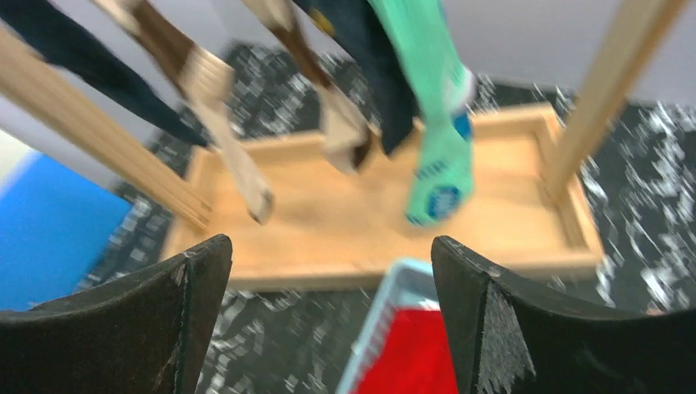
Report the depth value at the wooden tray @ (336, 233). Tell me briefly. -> Approximately 20.7in.
